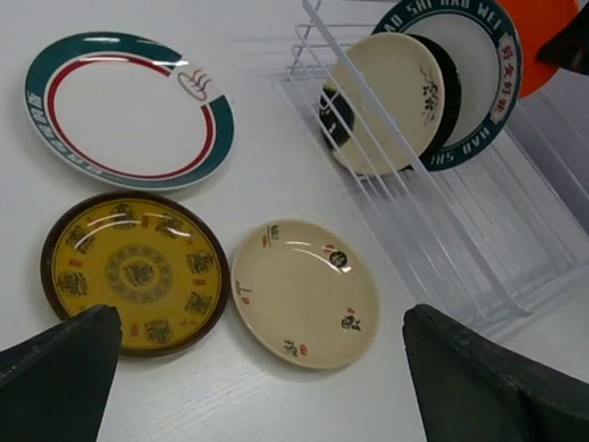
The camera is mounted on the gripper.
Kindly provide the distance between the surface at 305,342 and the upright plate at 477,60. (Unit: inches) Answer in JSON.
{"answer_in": 13.7}
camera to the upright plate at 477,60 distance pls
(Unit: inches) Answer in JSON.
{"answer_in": 22.0}
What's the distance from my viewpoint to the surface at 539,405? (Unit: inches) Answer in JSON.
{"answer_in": 2.9}
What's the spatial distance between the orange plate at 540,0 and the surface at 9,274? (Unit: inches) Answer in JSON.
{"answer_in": 22.3}
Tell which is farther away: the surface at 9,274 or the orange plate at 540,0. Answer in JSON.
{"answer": "orange plate at 540,0"}
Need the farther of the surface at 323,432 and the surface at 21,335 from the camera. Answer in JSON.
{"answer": "surface at 323,432"}
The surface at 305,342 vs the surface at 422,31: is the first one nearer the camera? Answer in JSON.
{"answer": true}
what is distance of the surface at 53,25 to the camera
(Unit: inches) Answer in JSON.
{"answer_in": 21.2}
